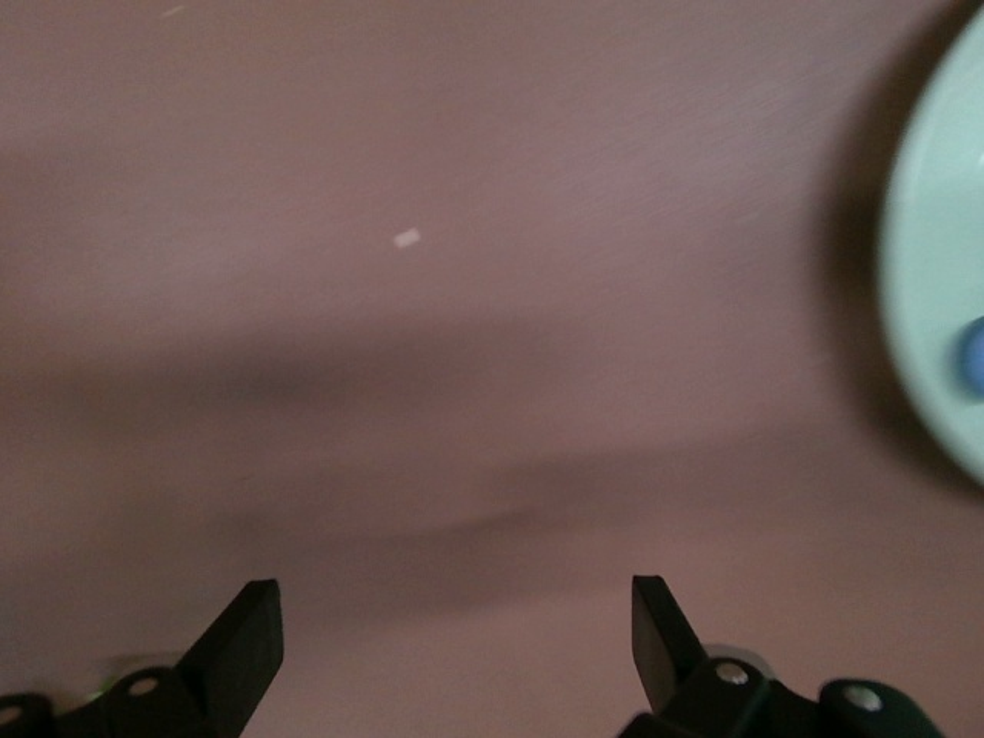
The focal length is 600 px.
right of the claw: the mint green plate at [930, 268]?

Yes.

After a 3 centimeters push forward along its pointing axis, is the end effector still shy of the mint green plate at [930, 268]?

Yes.

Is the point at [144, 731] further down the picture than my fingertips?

Yes.

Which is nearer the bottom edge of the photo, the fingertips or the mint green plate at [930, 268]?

The fingertips.

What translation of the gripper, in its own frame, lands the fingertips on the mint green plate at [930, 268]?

15.8 centimeters right, then 9.0 centimeters up, then 4.4 centimeters forward.

